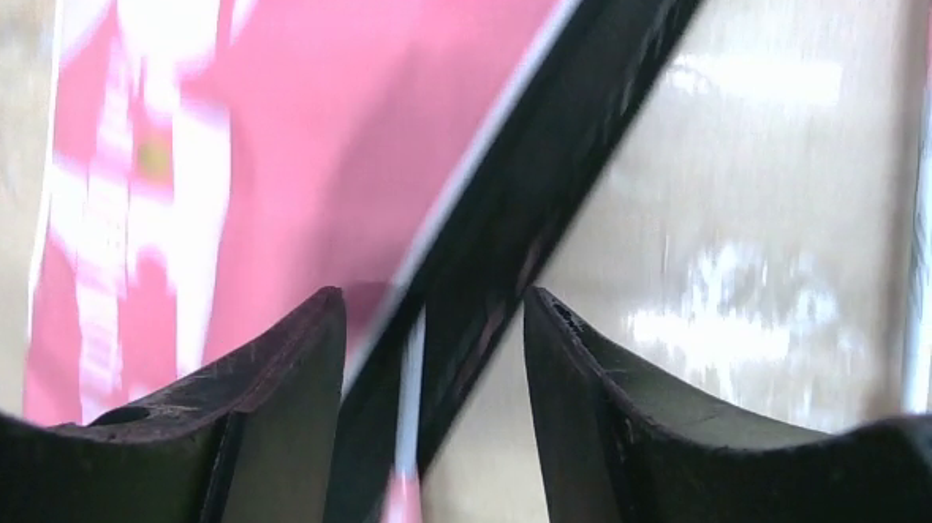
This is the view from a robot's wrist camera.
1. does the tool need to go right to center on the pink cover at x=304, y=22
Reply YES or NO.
NO
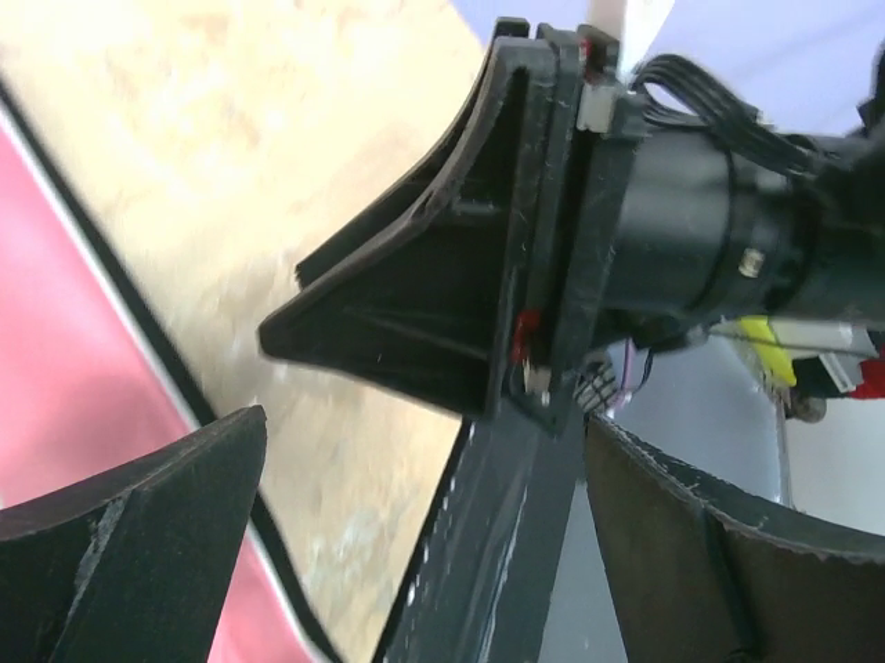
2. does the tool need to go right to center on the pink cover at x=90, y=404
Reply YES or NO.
NO
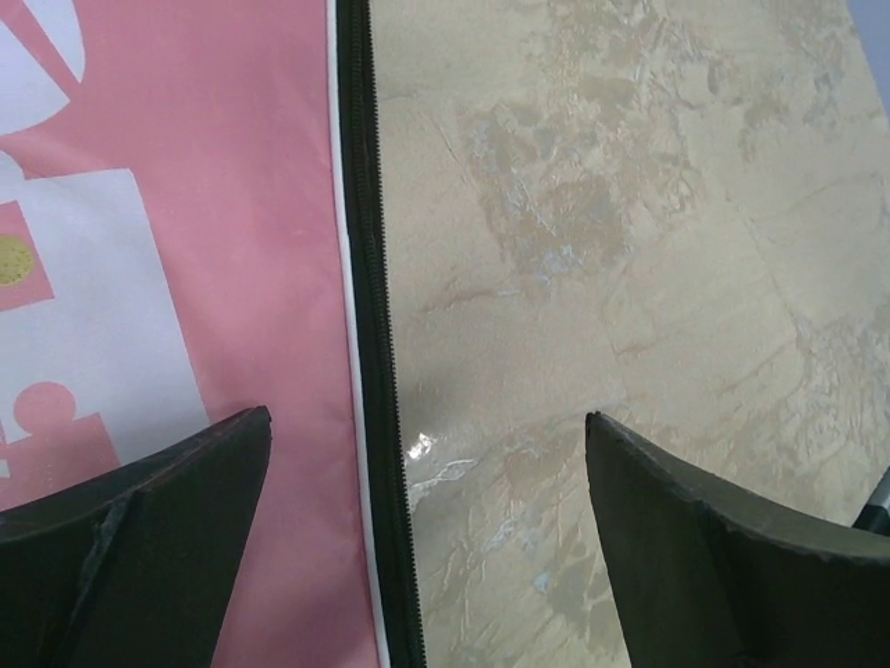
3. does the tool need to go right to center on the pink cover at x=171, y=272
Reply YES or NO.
NO
